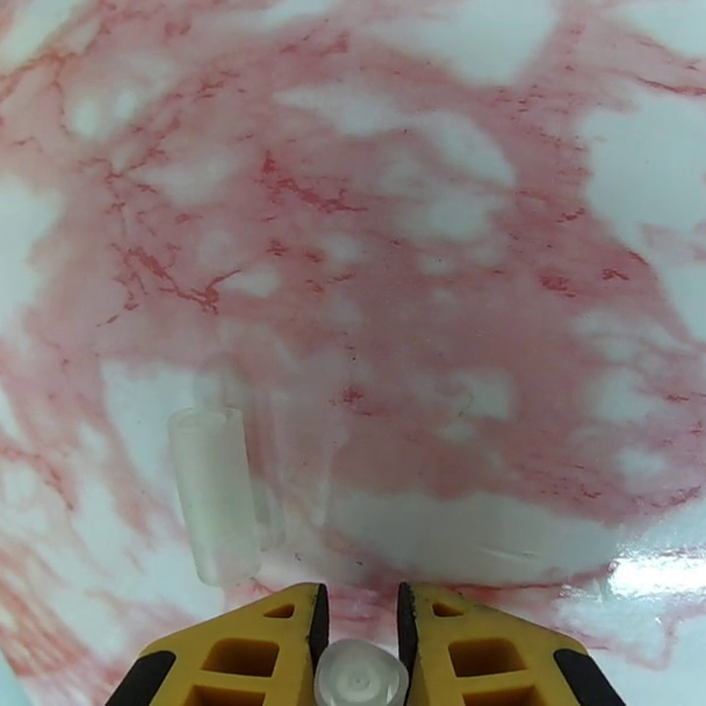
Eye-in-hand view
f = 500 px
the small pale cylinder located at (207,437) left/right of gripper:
Left
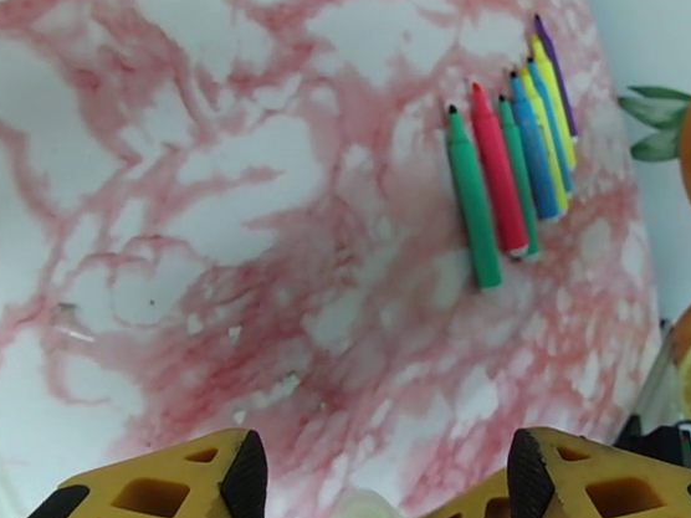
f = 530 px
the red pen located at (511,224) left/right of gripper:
Right
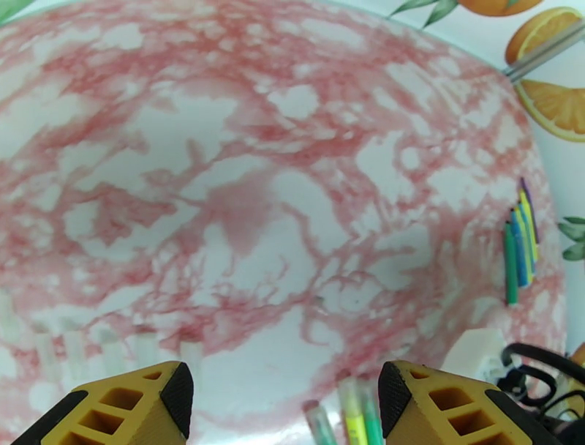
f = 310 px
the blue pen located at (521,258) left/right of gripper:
Right
